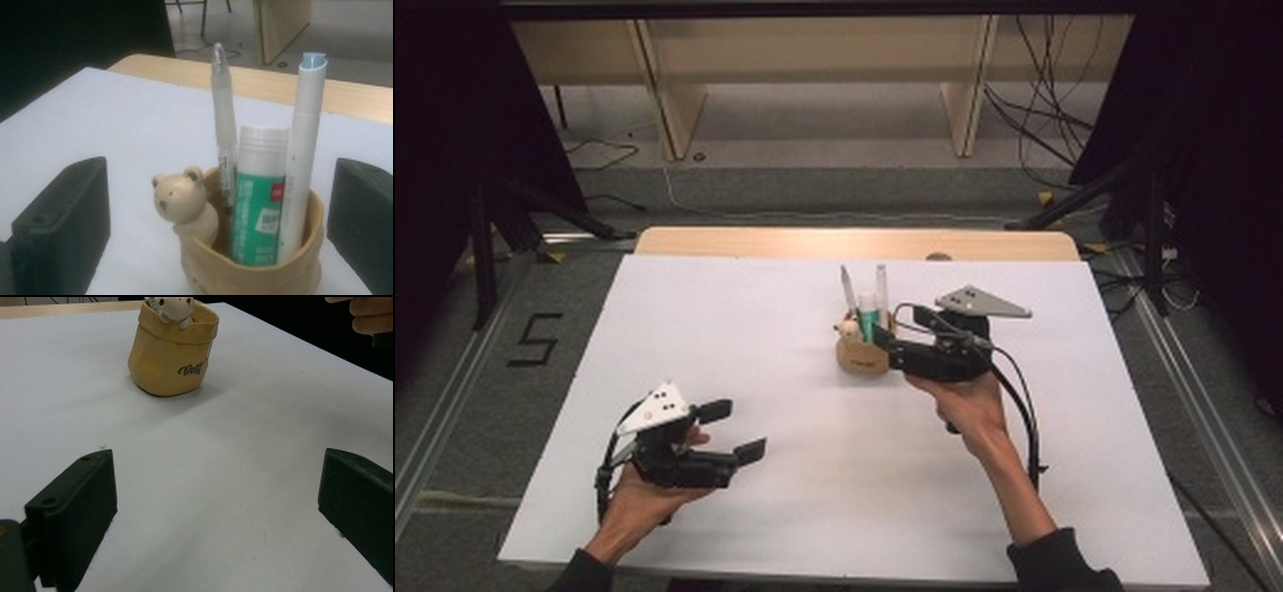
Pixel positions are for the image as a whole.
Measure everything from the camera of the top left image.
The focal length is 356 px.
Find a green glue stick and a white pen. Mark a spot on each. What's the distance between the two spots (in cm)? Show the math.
Green glue stick: at (260, 212), depth ≈ 18.3 cm
White pen: at (304, 149), depth ≈ 17.4 cm
Difference across the image ≈ 3.8 cm
Depth difference = 18.3 - 17.4 = 0.9 cm
Total distance = sqrt(difference across the image^2 + depth difference^2) = sqrt(3.8^2 + 0.9^2) = 3.9 cm
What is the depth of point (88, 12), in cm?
102.7
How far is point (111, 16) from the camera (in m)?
1.108
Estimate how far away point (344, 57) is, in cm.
178.7
